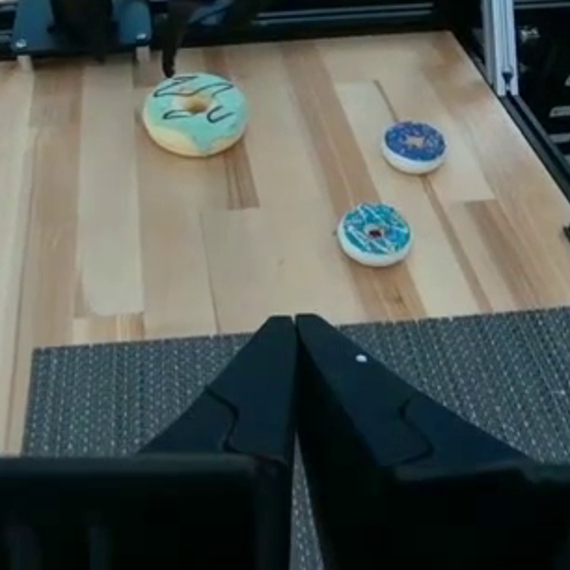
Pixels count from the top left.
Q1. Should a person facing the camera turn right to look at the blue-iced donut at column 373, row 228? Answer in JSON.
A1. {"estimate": "no"}

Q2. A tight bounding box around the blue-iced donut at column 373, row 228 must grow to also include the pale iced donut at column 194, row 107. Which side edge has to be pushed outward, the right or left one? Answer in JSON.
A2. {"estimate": "left"}

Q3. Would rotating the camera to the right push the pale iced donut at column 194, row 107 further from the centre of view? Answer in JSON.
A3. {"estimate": "yes"}

